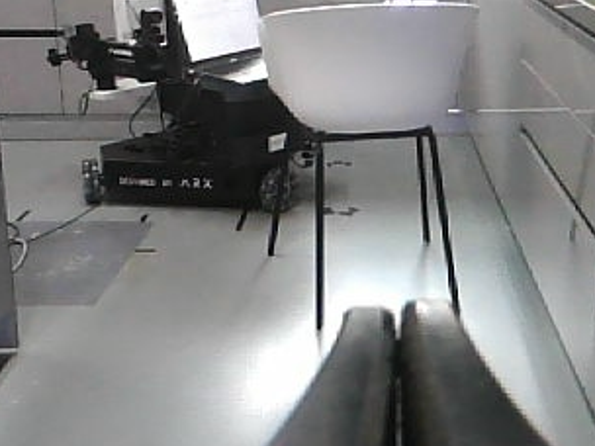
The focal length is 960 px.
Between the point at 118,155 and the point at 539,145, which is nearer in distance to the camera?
the point at 539,145

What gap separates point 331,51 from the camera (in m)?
2.202

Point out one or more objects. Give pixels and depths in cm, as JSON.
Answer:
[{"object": "chair", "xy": [368, 63], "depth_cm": 218.9}]

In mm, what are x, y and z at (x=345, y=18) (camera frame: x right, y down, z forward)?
(104, -460, 2148)

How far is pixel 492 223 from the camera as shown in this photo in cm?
289.5

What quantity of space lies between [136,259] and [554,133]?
4.199 feet

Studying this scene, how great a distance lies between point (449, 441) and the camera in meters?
0.085

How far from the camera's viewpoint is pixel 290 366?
2.128 m

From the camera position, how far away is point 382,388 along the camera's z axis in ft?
0.316

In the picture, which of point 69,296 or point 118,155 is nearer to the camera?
point 69,296

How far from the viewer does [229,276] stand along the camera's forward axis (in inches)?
102.71

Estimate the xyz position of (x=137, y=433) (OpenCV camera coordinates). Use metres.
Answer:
(-0.297, 0.392, 1.921)

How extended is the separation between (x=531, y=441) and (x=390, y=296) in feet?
7.849

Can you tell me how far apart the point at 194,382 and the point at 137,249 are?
824 millimetres

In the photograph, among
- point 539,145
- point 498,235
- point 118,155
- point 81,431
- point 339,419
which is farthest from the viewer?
point 118,155

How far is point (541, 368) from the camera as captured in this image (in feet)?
6.801

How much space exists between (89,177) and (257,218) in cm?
62.0

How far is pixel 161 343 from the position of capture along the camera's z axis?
2264 millimetres
